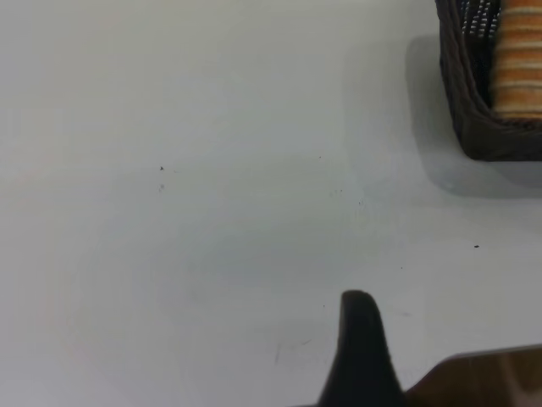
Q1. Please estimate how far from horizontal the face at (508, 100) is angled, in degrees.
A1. 53

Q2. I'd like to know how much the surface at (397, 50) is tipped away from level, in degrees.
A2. 0

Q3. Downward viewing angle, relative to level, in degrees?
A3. 63

